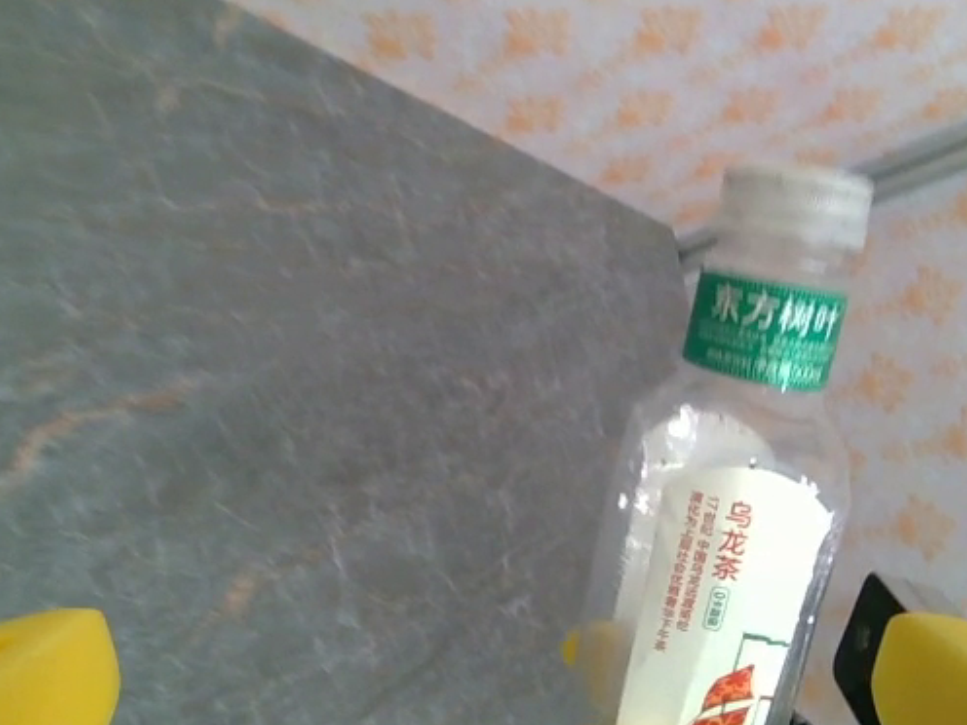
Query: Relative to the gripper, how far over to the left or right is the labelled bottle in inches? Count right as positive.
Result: 2.4
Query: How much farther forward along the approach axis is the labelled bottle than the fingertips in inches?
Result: 3.8
